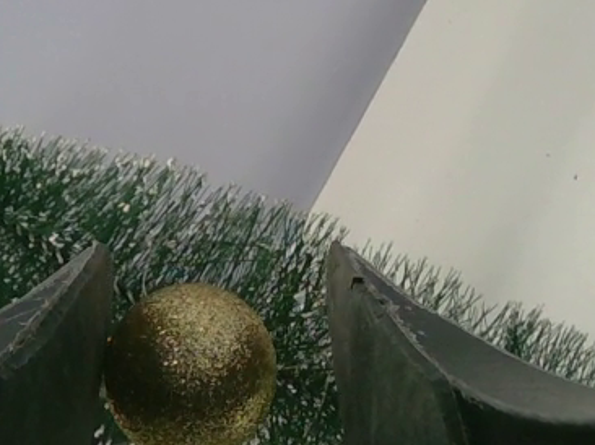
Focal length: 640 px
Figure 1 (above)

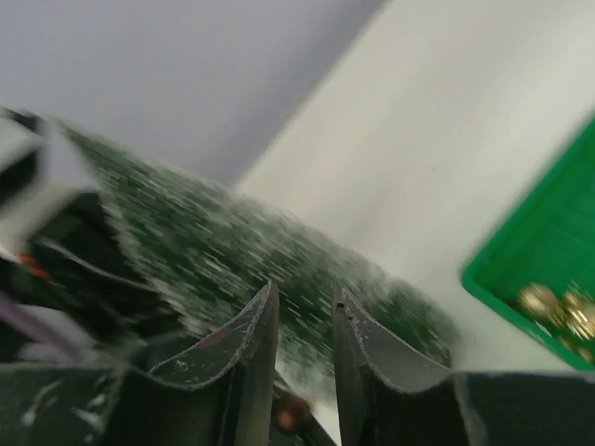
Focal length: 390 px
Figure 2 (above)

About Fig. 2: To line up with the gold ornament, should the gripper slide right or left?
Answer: right
